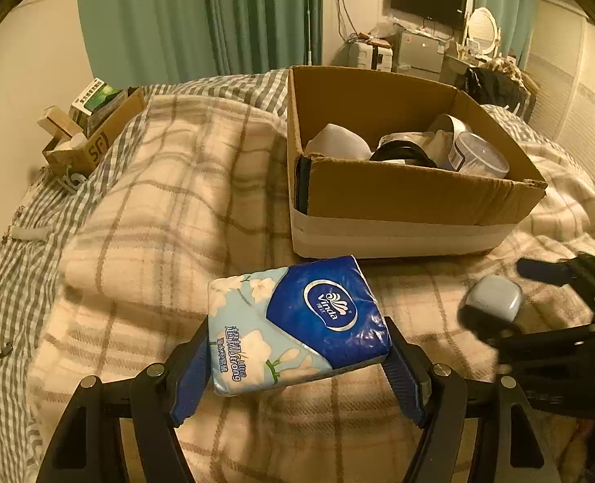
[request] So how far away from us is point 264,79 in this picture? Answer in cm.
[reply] 33.7 cm.
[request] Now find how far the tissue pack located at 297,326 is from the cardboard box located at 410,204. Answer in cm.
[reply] 10.1 cm.
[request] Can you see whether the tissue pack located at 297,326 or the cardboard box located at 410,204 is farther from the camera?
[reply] The cardboard box.
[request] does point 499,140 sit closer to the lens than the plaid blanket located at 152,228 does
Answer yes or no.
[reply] No.
